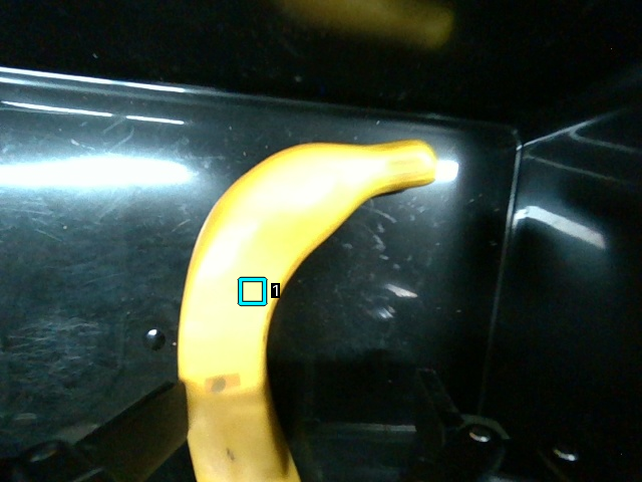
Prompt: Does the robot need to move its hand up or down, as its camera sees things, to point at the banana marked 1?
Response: Up

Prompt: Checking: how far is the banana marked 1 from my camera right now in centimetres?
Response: Approximately 13.7cm

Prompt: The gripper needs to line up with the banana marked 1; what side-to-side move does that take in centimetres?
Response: Left 1.5cm

